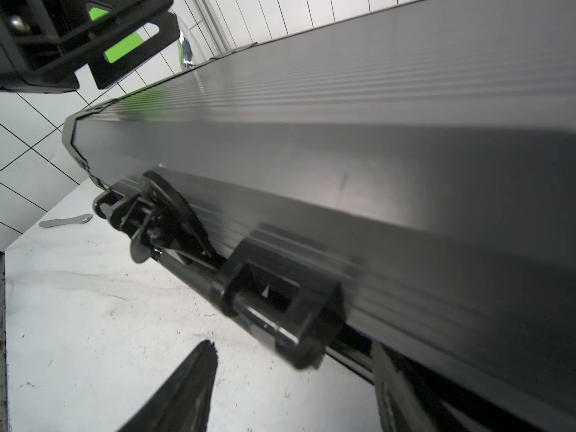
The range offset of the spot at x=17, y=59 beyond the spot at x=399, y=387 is four centimetres.
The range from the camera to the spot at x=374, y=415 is thirteen centimetres.
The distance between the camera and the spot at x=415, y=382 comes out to seven centimetres.
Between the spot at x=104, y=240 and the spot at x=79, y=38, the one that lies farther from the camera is the spot at x=104, y=240.
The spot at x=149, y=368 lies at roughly twenty centimetres from the camera.
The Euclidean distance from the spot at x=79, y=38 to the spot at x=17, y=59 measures three centimetres.
